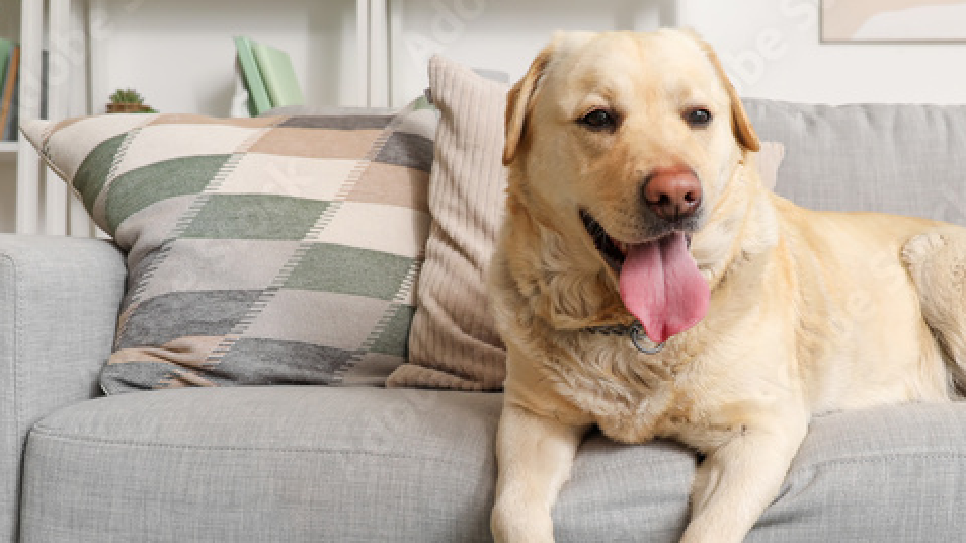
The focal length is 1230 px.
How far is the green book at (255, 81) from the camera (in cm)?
337.3
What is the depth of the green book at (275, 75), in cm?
345.7
